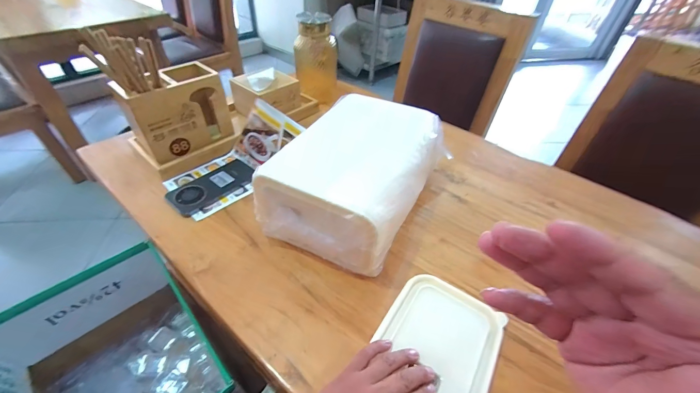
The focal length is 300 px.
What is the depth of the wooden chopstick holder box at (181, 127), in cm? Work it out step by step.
Edge pixels: (162, 69), (197, 167)
Physical span ≈ 20.7 cm
Apparent span = √((197 − 162)² + (167 − 69)²) = 104 px
Depth = focal length × physical span / apparent span = 300 × 20.7 / 104 = 59.7 cm
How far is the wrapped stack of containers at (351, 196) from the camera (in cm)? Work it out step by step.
Edge pixels: (395, 102), (303, 249)
Physical span ≈ 30.0 cm
Apparent span = √((395 − 303)² + (249 − 102)²) = 173 px
Depth = focal length × physical span / apparent span = 300 × 30.0 / 173 = 52.0 cm
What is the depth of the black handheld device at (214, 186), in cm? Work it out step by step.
Edge pixels: (176, 209), (254, 170)
Physical span ≈ 16.5 cm
Apparent span = √((254 − 176)² + (209 − 170)²) = 87 px
Depth = focal length × physical span / apparent span = 300 × 16.5 / 87 = 56.9 cm
